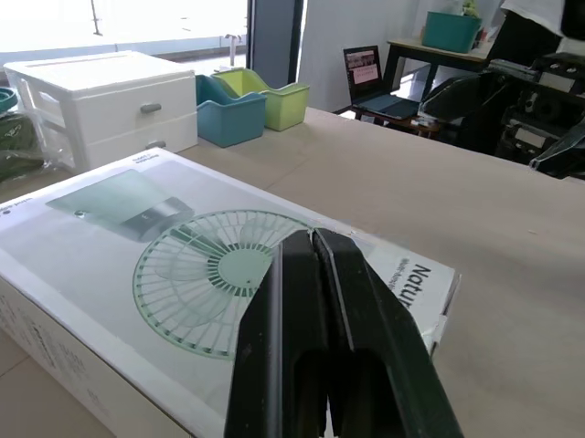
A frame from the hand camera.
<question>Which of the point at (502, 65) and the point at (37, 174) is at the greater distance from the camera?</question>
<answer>point at (37, 174)</answer>
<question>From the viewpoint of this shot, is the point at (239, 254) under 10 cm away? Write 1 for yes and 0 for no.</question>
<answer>0</answer>
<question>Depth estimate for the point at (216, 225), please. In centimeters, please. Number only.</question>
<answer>21.6</answer>
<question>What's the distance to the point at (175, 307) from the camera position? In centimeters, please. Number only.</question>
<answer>16.2</answer>
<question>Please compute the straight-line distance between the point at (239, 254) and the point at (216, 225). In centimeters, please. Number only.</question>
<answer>2.9</answer>
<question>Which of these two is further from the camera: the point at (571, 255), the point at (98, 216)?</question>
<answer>point at (571, 255)</answer>
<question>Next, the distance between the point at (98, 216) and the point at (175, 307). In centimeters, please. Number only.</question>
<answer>8.9</answer>
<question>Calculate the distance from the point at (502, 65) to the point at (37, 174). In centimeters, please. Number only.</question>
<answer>47.2</answer>
